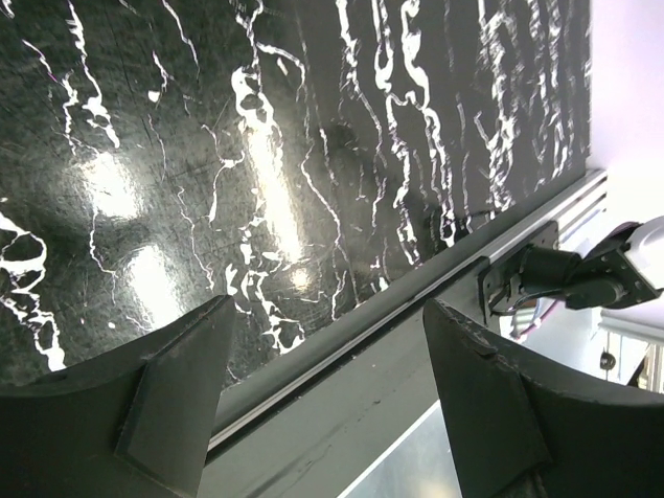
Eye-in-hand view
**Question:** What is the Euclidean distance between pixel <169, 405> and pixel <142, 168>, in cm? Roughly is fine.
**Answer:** ~18 cm

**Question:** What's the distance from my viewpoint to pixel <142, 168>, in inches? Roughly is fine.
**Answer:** ~9 in

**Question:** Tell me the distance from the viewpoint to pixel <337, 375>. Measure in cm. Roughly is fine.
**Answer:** ~35 cm

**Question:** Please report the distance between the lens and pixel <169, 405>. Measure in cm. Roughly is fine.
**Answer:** ~9 cm

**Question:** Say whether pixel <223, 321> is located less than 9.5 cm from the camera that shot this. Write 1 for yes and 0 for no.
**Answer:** 0

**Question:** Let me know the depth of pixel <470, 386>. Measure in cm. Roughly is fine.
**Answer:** ~10 cm

